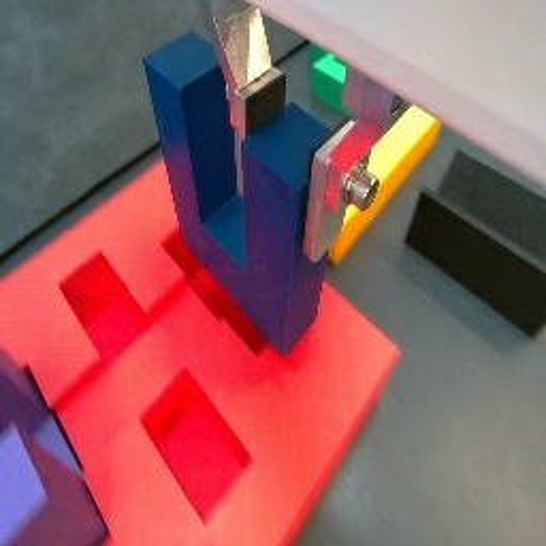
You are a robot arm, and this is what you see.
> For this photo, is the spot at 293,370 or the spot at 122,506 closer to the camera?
The spot at 122,506.
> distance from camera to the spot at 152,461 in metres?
0.18 m.
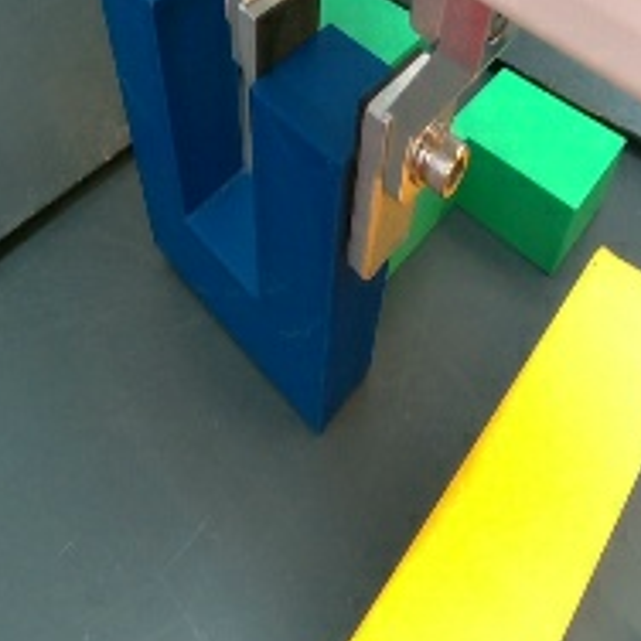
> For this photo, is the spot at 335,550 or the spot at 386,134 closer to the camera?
The spot at 386,134.
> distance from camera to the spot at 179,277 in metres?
0.23 m.
